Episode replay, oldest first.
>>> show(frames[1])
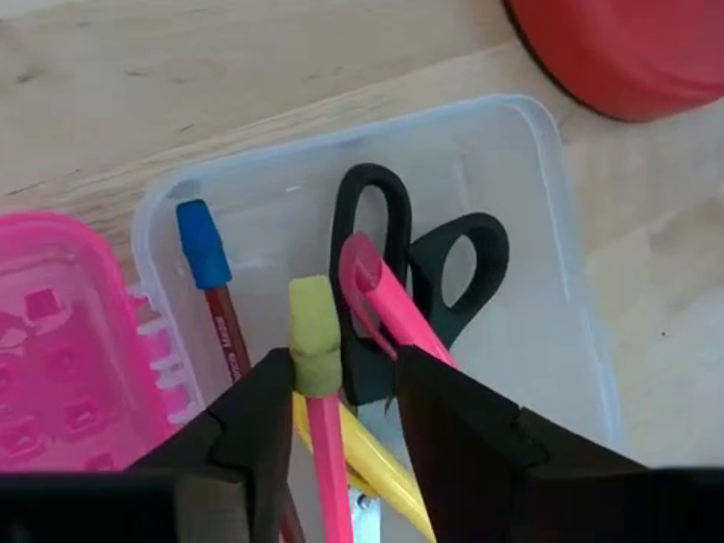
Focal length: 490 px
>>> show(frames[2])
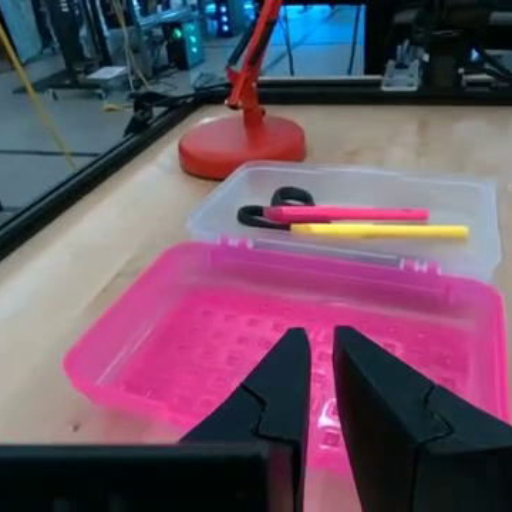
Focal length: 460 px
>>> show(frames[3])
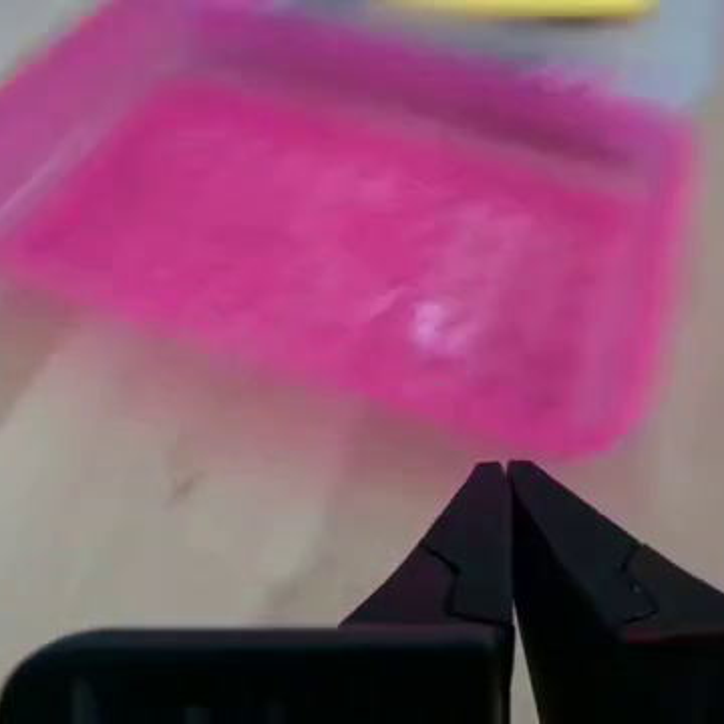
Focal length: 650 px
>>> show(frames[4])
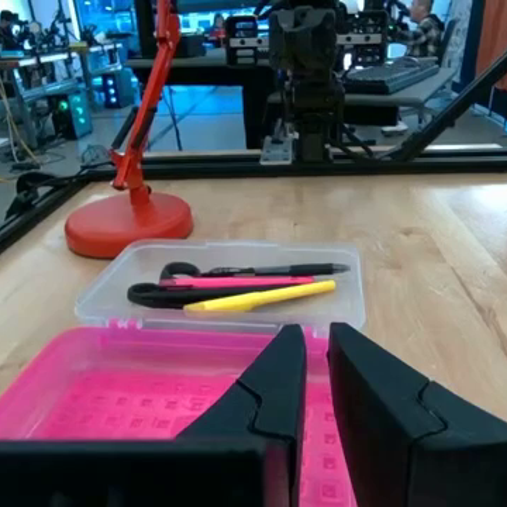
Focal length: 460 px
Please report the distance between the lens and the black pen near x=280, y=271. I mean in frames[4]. ~17 inches
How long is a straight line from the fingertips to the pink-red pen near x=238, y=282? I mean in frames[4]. ~12 inches
